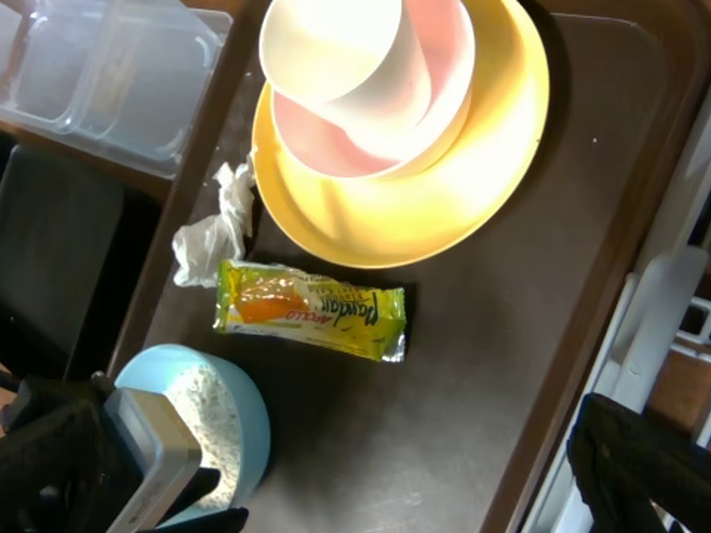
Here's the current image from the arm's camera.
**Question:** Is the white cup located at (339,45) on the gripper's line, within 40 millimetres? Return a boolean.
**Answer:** False

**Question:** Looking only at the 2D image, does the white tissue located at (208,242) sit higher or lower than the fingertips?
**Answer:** Higher.

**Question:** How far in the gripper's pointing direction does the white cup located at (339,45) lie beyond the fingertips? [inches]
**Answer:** 7.2 inches.

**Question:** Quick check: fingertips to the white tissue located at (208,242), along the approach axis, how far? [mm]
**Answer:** 229 millimetres.

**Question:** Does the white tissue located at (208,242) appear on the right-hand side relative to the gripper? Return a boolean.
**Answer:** False

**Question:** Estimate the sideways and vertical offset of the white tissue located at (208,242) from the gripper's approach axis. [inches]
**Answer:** Left by 3.2 inches; down by 2.0 inches.

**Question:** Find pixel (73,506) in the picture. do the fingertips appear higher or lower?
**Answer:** Higher.

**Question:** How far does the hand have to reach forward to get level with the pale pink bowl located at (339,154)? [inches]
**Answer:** 8.8 inches.

